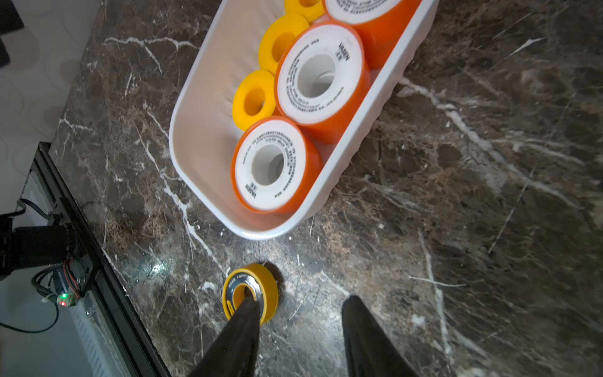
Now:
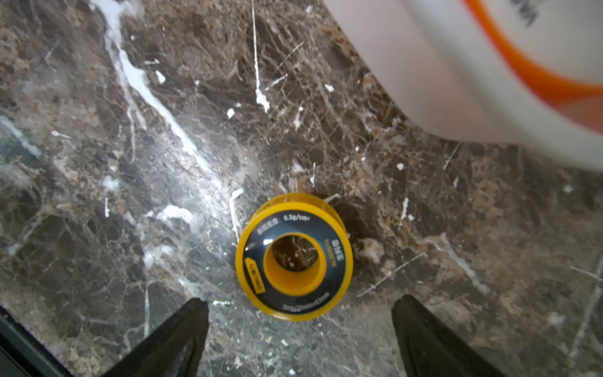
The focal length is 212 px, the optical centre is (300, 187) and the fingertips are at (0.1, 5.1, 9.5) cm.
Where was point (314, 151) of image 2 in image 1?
[253, 241]
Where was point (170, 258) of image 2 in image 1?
[207, 309]
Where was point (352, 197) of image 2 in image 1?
[274, 259]
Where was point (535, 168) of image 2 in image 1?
[356, 220]
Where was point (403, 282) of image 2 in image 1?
[310, 306]
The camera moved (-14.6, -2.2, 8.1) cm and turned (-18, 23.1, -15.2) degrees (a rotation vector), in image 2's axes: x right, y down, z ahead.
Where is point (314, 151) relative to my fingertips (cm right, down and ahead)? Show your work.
Match in image 1: (253, 241)
Lens distortion: small
With the camera's turn undone = (253, 241) rotated by (18, -23.1, 15.2) degrees = (145, 147)
Parallax in x = 145 - 314 = -169 px
Pixels from centre = 145 - 300 = -155 px
Depth = (focal length · move right - pixels from centre · move ahead) / parallax = (212 · (-14.6) - (-155) · 8.1) / (-169) = (-3095.2 - (-1255.5)) / (-169) = -1839.7 / (-169) = 10.9 cm
Right of the camera ≈ 0.7 cm
Down from the camera ≈ -1.7 cm
Offset = (right, down, depth) - fingertips = (0.7, -1.7, 10.9) - (0.1, 5.1, 9.5) = (0.6, -6.8, 1.4) cm
Between the fingers? no
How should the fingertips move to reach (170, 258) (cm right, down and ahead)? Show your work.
Match in image 1: (207, 309)
Lens distortion: small
With the camera's turn undone = (207, 309) rotated by (18, -23.1, 15.2) degrees = (67, 212)
Parallax in x = 67 - 170 = -103 px
Pixels from centre = 67 - 300 = -233 px
Depth = (focal length · move right - pixels from centre · move ahead) / parallax = (212 · (-14.6) - (-233) · 8.1) / (-103) = (-3095.2 - (-1887.3)) / (-103) = -1207.9 / (-103) = 11.7 cm
Right of the camera ≈ -7.2 cm
Down from the camera ≈ 3.7 cm
Offset = (right, down, depth) - fingertips = (-7.2, 3.7, 11.7) - (0.1, 5.1, 9.5) = (-7.3, -1.4, 2.2) cm
Between the fingers? no
